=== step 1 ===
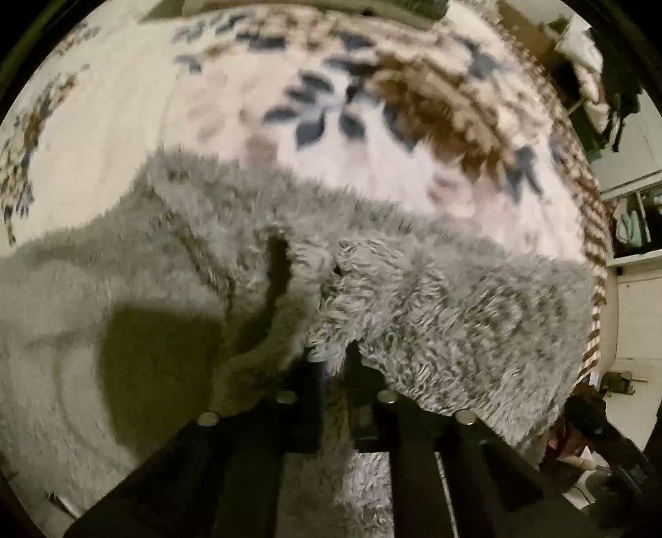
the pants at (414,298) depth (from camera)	13.6cm.
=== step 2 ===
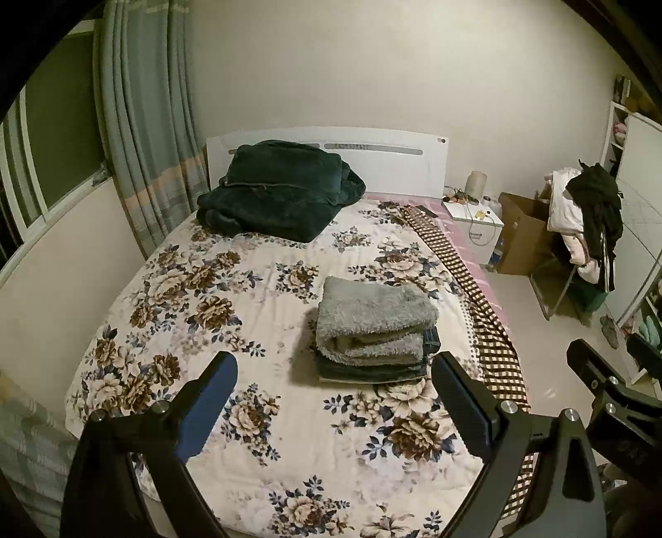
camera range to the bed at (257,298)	91.6cm.
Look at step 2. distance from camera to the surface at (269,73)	128.2cm.
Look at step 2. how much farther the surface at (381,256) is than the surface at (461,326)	32.0cm.
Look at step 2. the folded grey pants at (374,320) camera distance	54.8cm.
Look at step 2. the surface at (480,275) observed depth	105.2cm.
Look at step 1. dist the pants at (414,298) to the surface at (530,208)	17.5cm.
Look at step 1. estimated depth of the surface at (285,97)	14.3cm.
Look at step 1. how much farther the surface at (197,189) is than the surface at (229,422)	5.1cm.
